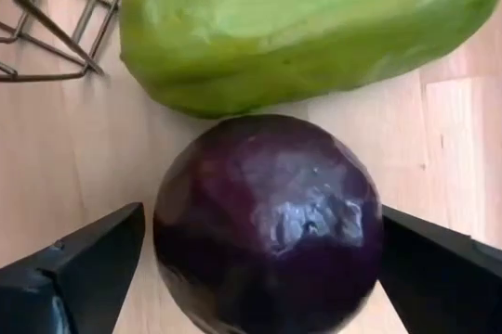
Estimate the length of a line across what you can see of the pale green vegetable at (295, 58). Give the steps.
Real size: about 9.6 cm
Endpoints: (122, 58), (433, 58)
Size in pixels = 433 - 122 = 311 px
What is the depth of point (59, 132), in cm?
11.9
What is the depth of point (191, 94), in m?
0.088
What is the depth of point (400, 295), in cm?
8.5
